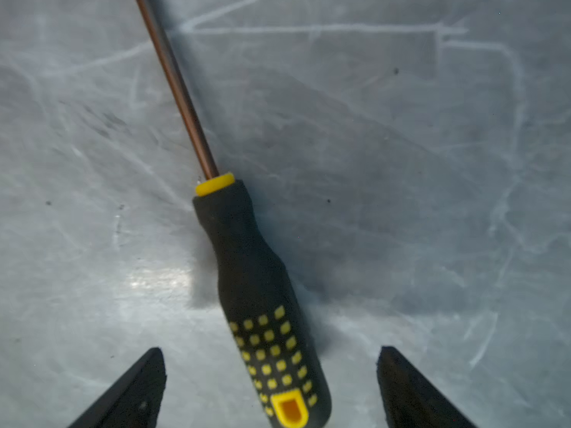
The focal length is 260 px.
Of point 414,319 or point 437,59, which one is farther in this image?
point 414,319

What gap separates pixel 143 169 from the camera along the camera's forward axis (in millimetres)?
94

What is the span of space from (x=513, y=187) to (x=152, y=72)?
133 mm

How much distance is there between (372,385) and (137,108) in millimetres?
150

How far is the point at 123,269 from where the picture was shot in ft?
0.348

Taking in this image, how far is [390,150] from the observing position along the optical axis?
0.308 feet

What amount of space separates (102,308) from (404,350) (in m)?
0.137

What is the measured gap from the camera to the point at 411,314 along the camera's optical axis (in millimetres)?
114

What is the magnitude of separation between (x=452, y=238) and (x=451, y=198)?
1.5 centimetres

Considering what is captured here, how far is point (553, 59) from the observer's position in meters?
0.087

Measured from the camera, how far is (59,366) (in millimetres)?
121

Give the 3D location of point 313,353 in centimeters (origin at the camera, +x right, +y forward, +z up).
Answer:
(1.0, 9.5, -4.7)

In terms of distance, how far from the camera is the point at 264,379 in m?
0.090

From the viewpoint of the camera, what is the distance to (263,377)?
0.293 ft

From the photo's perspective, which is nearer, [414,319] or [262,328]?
[262,328]

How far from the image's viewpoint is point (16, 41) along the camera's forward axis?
8.1cm

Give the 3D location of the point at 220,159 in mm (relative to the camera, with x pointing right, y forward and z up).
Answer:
(-24, 94, 19)

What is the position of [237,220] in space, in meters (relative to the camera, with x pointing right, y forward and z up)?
(-0.016, 0.084, -0.002)

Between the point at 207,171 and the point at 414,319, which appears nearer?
the point at 207,171

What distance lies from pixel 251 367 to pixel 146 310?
0.183 feet

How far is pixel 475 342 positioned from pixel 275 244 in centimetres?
9.7
